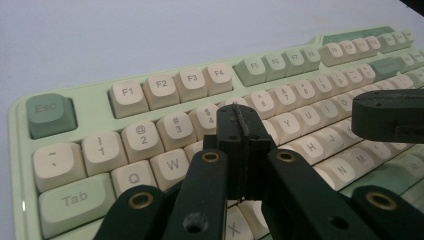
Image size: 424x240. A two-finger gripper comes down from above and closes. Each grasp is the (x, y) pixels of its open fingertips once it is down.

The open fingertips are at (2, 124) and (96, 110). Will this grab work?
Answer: Yes

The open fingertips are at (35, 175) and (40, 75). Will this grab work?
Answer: No

